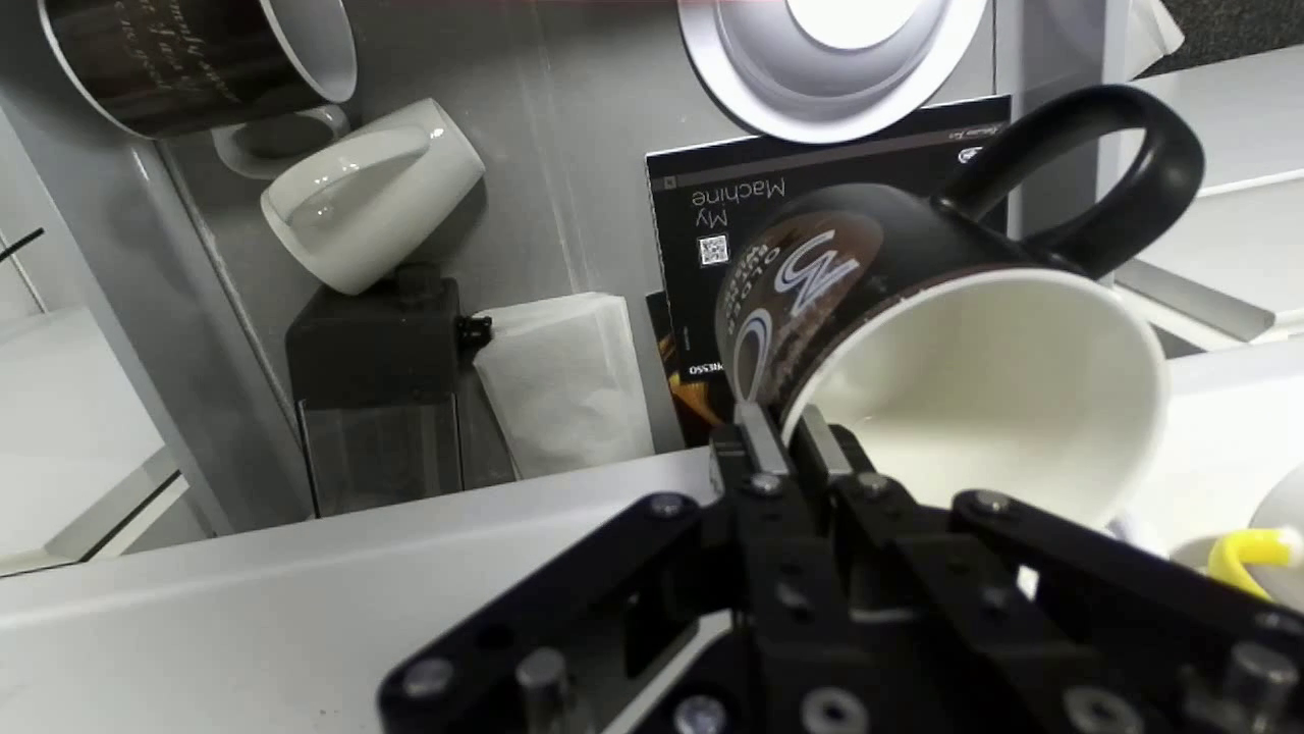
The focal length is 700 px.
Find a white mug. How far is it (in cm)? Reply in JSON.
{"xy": [377, 194], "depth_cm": 35.4}
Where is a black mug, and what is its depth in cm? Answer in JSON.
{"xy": [947, 348], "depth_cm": 20.9}
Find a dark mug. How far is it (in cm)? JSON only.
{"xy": [195, 61], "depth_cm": 31.1}
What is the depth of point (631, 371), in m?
0.447
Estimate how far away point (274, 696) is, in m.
0.313
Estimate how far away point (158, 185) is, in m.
0.408
